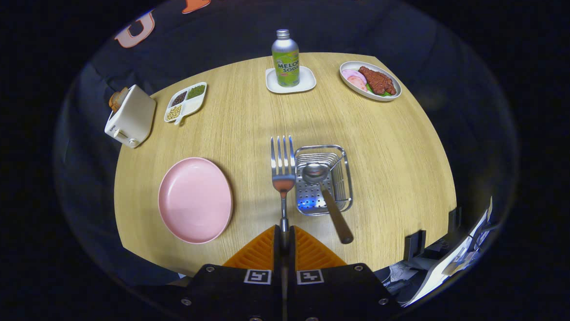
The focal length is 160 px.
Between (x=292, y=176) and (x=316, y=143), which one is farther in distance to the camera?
(x=316, y=143)

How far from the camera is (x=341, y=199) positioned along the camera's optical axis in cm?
27.2

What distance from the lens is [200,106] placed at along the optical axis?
0.398m

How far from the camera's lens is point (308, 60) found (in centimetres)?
43.4

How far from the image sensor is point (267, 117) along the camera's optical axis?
1.172 feet

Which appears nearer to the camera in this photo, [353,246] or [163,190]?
[353,246]

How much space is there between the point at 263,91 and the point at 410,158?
0.422 metres

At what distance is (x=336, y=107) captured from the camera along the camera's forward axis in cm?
34.9

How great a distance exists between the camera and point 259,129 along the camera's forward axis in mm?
348

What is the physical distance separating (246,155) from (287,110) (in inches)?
6.07

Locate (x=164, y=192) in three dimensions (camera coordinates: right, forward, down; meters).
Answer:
(-0.286, 0.290, 0.086)

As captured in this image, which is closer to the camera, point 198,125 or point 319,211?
point 319,211

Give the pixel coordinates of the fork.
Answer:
(283, 172)

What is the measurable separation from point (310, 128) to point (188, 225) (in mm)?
365

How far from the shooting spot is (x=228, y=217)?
25.7 centimetres

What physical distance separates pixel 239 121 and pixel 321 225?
12.49 inches

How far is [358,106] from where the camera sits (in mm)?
347

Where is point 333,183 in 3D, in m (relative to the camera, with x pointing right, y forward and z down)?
(0.090, 0.286, 0.048)

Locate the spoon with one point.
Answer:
[324, 191]
